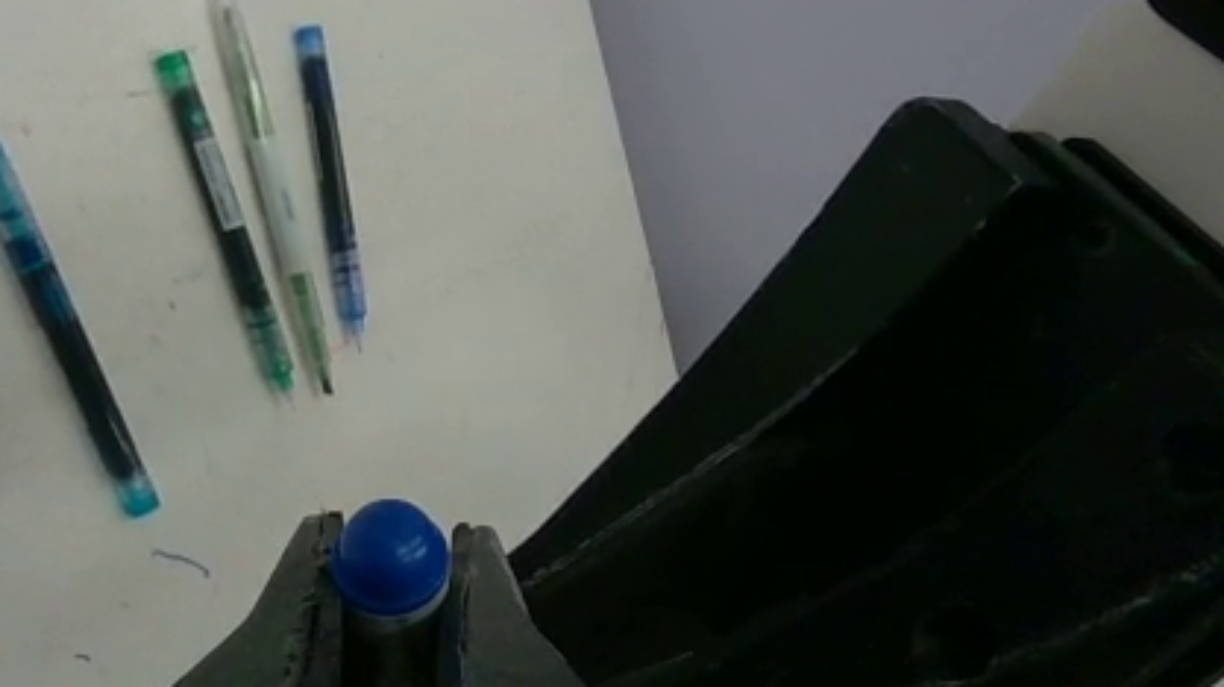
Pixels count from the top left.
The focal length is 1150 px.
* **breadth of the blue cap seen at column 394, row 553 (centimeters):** 1.1
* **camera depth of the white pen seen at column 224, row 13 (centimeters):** 39.2
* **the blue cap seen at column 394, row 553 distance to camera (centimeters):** 11.2
